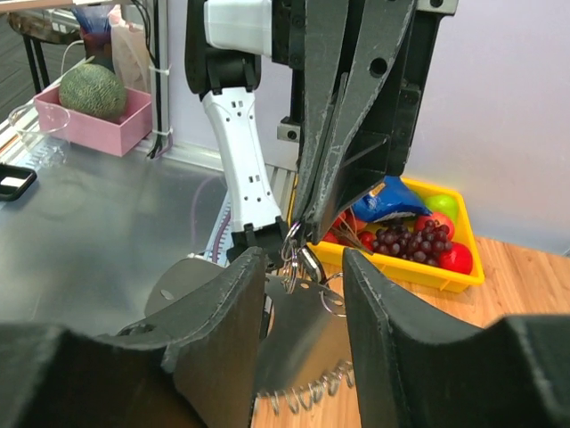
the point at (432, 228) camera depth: 70.2 cm
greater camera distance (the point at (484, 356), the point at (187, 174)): the point at (187, 174)
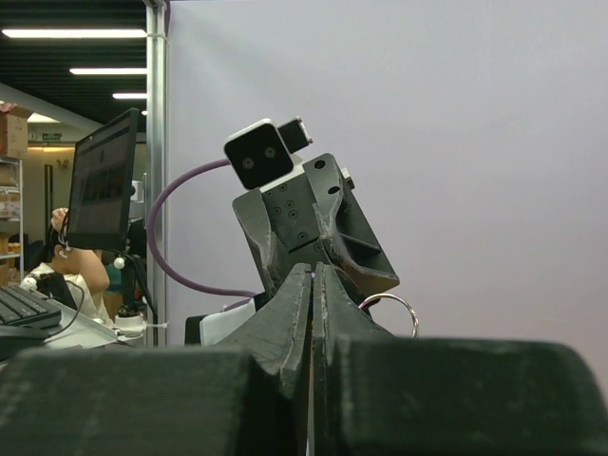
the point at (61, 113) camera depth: 504.5 cm
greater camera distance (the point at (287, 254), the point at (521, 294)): the point at (521, 294)
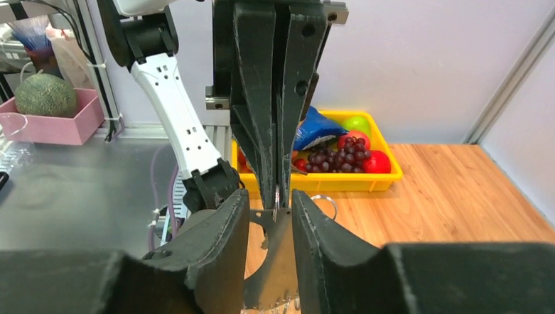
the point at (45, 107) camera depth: 66.3 cm
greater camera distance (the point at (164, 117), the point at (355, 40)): the point at (355, 40)
